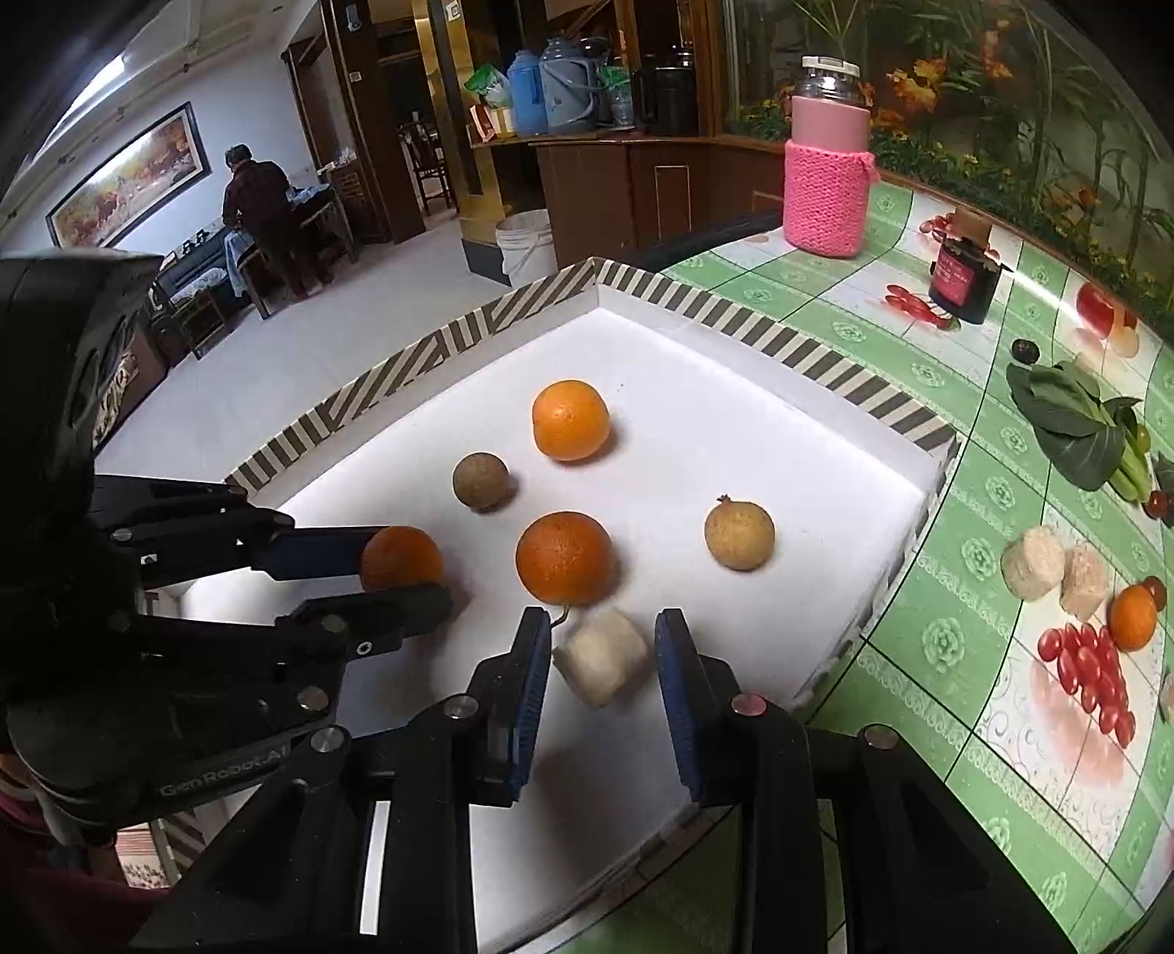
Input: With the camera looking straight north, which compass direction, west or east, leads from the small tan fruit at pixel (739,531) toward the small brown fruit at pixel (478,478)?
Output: West.
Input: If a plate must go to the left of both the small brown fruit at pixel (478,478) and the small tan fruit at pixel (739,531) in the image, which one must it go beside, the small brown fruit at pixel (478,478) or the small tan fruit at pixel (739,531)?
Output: The small brown fruit.
